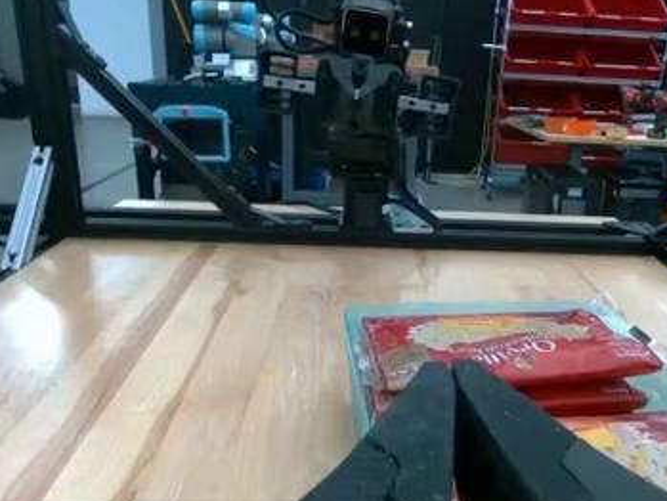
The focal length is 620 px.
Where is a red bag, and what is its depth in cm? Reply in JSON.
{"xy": [541, 348], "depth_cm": 36.5}
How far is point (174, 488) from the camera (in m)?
0.346
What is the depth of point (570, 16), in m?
4.238
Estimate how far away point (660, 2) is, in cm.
423.1
